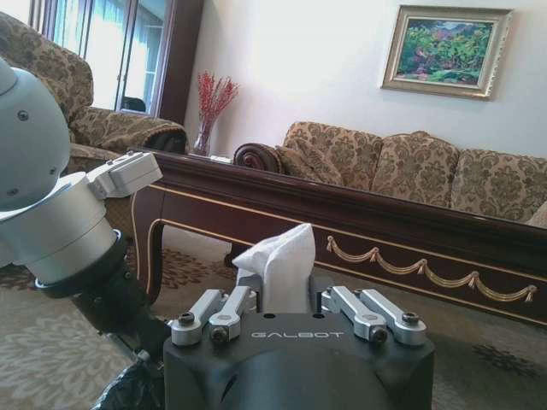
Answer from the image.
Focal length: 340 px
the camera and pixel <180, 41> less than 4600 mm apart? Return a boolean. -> True
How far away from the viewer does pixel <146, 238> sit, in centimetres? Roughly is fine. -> The z-distance from the camera to pixel <146, 238> is 102 cm.
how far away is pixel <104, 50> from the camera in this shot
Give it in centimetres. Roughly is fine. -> The estimated depth of pixel <104, 50> from the camera is 317 cm.
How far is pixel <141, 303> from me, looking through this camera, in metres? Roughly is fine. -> The depth of pixel <141, 303> is 0.28 m.
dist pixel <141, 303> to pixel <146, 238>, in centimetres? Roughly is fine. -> Going straight from pixel <141, 303> to pixel <146, 238> covers 78 cm.
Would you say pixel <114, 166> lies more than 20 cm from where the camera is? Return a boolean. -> True
